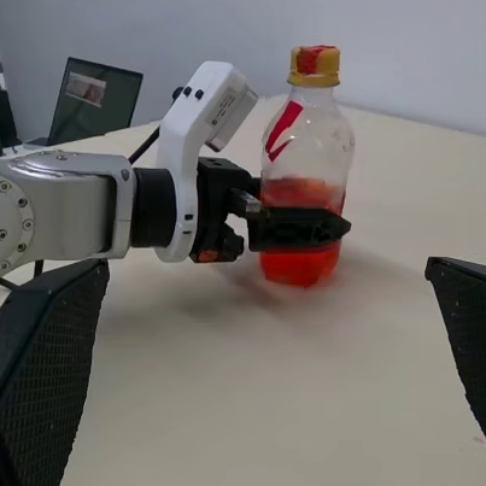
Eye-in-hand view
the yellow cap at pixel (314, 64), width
2.8 centimetres
